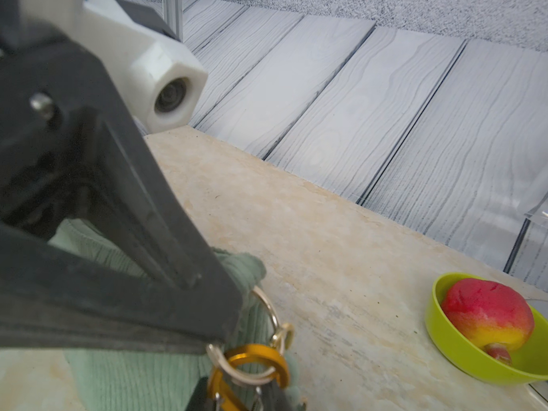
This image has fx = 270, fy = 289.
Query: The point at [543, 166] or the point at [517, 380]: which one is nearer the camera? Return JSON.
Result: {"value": "point at [517, 380]"}
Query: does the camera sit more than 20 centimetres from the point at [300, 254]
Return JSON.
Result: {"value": true}
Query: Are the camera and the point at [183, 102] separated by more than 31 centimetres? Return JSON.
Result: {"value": false}
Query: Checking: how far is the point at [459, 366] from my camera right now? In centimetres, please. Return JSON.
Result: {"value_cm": 27.7}
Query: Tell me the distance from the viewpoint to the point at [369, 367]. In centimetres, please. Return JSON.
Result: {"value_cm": 26.6}
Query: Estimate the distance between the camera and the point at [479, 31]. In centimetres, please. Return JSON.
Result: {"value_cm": 42.2}
